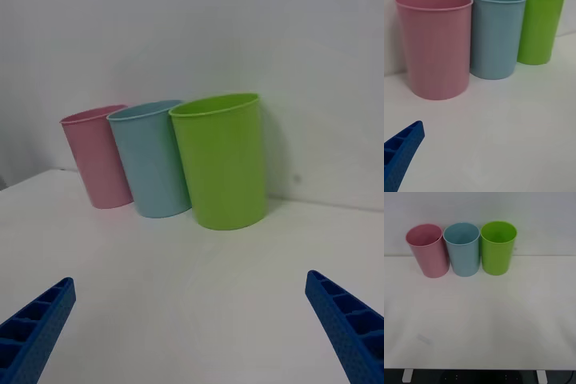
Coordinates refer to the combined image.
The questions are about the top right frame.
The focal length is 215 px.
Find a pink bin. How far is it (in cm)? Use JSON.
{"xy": [434, 45], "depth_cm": 44.1}
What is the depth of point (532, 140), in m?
0.43
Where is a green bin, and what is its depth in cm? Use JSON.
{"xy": [539, 25], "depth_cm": 63.2}
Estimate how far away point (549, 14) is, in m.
0.62
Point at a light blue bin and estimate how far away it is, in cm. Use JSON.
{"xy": [495, 34], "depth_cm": 53.9}
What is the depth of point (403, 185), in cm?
33.4
